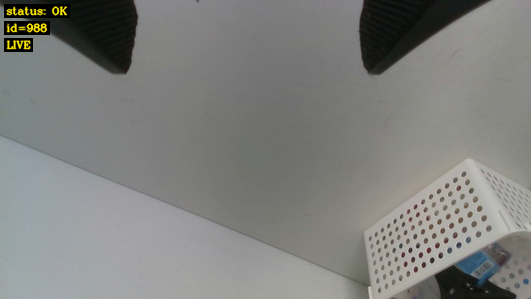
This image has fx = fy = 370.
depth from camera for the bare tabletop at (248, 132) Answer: 56 cm
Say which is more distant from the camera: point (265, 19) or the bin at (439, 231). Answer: the bin at (439, 231)
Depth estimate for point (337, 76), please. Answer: 49 cm
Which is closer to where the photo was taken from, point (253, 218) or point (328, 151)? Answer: point (328, 151)
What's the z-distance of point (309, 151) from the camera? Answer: 59 cm
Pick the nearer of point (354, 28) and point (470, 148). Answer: point (354, 28)
